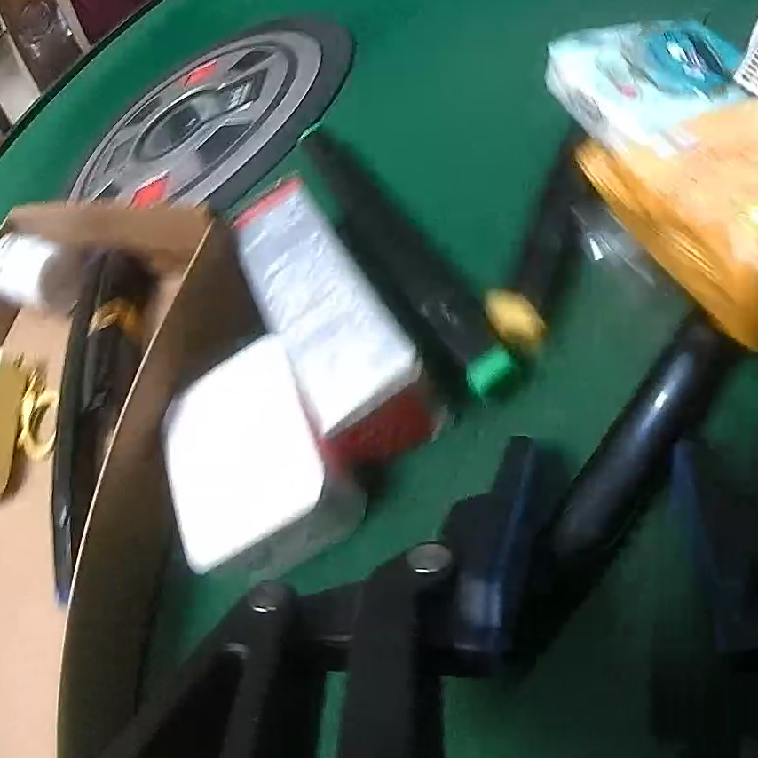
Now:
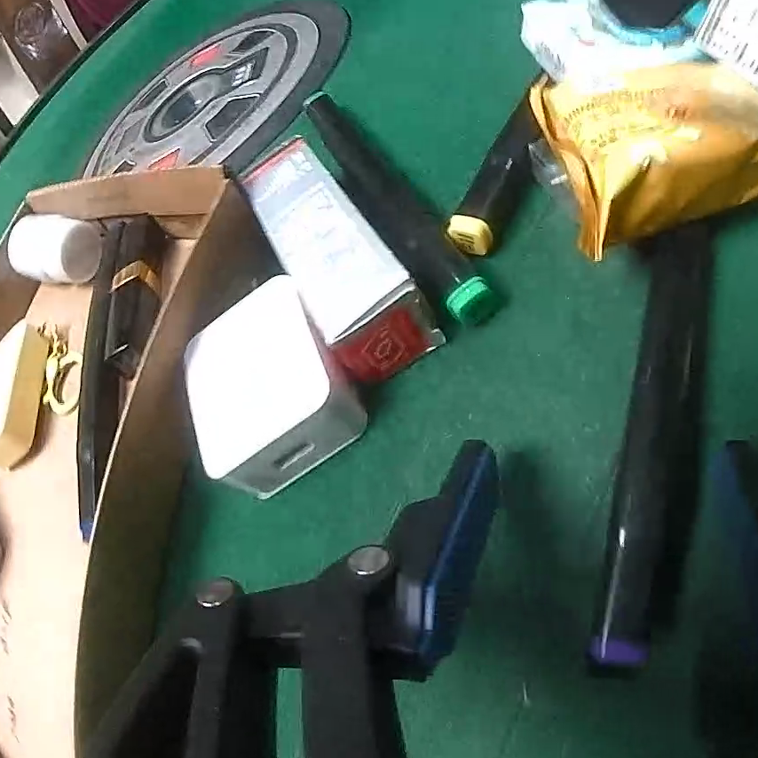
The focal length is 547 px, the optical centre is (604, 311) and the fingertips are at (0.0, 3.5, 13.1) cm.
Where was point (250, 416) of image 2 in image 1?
[237, 508]
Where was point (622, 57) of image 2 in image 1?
[668, 107]
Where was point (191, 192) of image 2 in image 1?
[174, 231]
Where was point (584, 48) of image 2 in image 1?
[625, 97]
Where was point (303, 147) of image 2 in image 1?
[299, 187]
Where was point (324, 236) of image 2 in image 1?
[319, 300]
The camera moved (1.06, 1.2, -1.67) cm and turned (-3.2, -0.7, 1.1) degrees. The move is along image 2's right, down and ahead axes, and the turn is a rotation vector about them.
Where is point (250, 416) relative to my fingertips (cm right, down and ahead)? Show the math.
Same point in image 1: (237, 508)
Lens distortion: too large to triangulate
Depth by eye ≈ 11.9 cm
Right of the camera ≈ -9.2 cm
Down from the camera ≈ 2.7 cm
Offset = (right, down, depth) − fingertips = (-9.2, 2.7, 11.9) − (0.0, 3.5, 13.1) = (-9.2, -0.8, -1.2) cm
Between the fingers? no
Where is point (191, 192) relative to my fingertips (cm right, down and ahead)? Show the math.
Same point in image 1: (174, 231)
Lens distortion: too large to triangulate
Depth by eye ≈ 15.5 cm
Right of the camera ≈ -15.2 cm
Down from the camera ≈ -4.4 cm
Offset = (right, down, depth) − fingertips = (-15.2, -4.4, 15.5) − (0.0, 3.5, 13.1) = (-15.2, -7.9, 2.4) cm
Between the fingers? no
